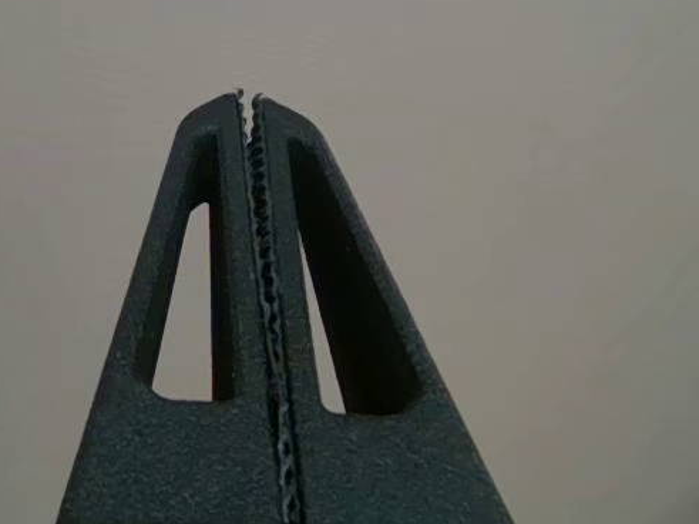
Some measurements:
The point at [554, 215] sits 584 millimeters from the camera.
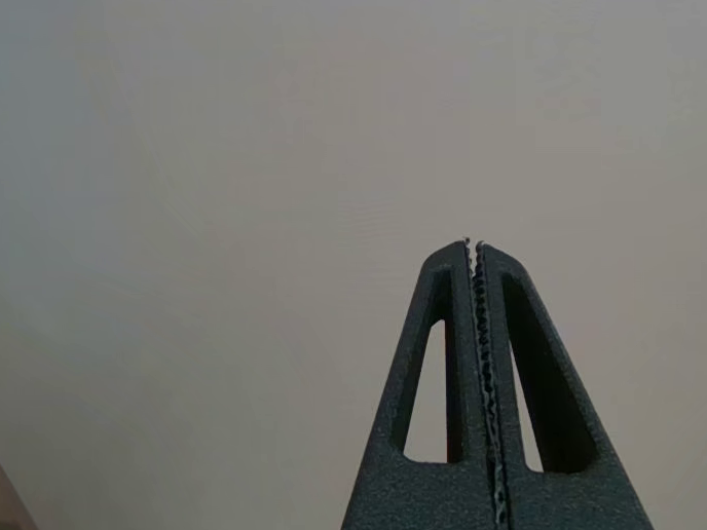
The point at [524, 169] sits 475 millimeters from the camera.
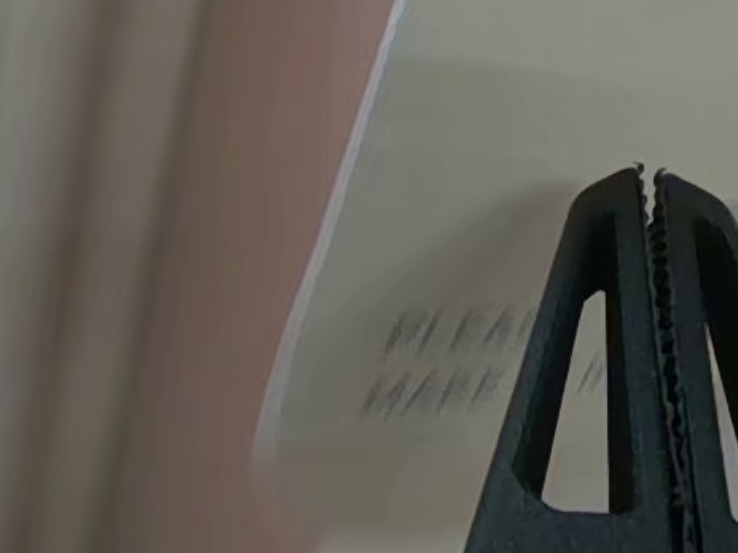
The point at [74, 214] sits 617 millimeters from the camera.
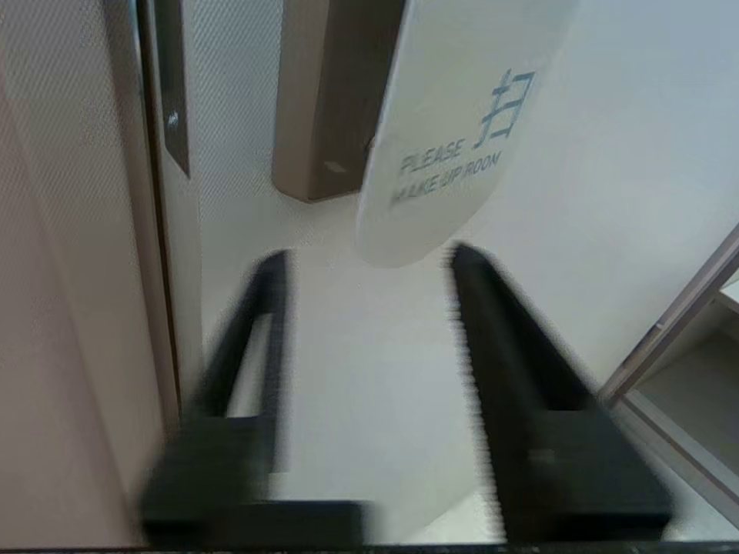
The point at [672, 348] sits 1114 millimeters from the camera.
